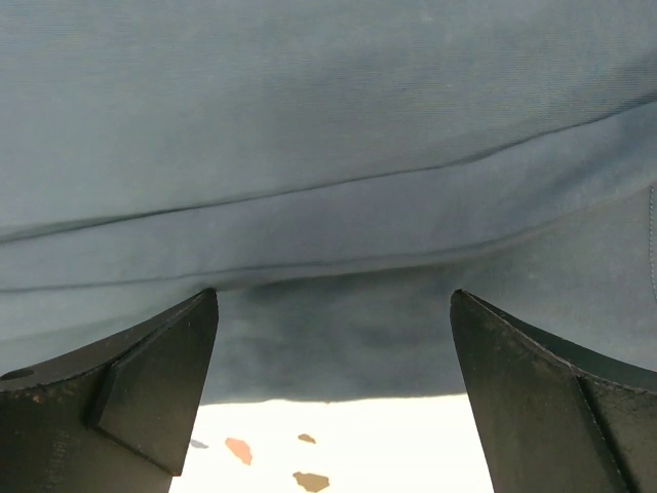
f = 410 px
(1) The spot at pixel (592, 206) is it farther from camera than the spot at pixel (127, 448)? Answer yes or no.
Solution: Yes
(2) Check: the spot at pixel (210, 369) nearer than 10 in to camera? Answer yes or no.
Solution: Yes
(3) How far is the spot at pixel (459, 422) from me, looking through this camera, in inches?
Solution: The camera is separated from the spot at pixel (459, 422) by 7.4 in.
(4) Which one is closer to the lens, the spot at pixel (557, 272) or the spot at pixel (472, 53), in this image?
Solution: Comparing how far the spot at pixel (557, 272) and the spot at pixel (472, 53) are from the camera, the nearer is the spot at pixel (472, 53).
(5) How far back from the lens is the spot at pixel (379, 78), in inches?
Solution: The scene depth at the spot at pixel (379, 78) is 5.5 in.
